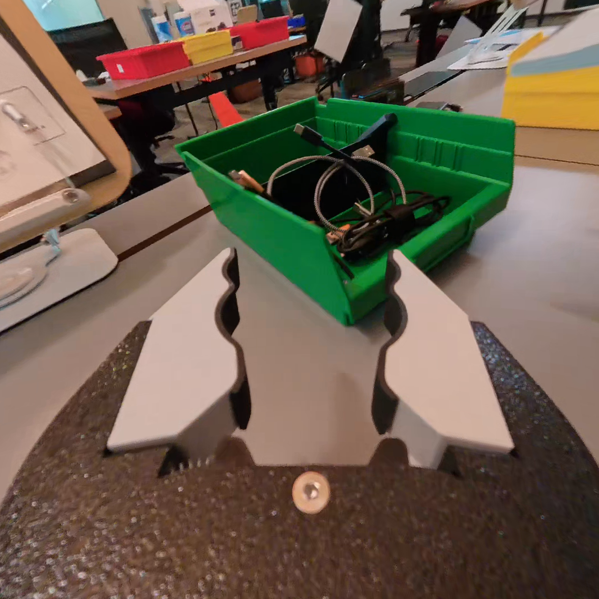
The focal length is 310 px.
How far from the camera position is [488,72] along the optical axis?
0.745 metres

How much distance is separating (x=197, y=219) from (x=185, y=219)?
2.0cm

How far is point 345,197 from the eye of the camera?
352 mm

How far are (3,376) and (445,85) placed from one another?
0.982 metres

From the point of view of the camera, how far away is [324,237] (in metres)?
0.178

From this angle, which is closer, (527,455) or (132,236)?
(527,455)

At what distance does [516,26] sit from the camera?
265.8cm

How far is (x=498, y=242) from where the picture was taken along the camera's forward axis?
11.39 inches

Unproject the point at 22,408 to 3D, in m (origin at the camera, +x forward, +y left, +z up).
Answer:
(0.260, 0.218, -0.085)

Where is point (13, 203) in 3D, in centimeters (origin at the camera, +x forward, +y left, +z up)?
(27.4, 24.6, 8.5)

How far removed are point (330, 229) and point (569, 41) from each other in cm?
22.3

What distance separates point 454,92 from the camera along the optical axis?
66.7 cm

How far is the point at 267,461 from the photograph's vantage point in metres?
0.195

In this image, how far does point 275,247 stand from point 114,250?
26.5cm

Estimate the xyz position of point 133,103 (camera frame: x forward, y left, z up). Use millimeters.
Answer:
(1478, 799, 965)

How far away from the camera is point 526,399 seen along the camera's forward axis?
6.8 centimetres

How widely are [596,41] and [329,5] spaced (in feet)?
11.347

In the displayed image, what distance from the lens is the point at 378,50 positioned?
9.323 feet

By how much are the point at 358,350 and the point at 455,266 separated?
13.0 centimetres
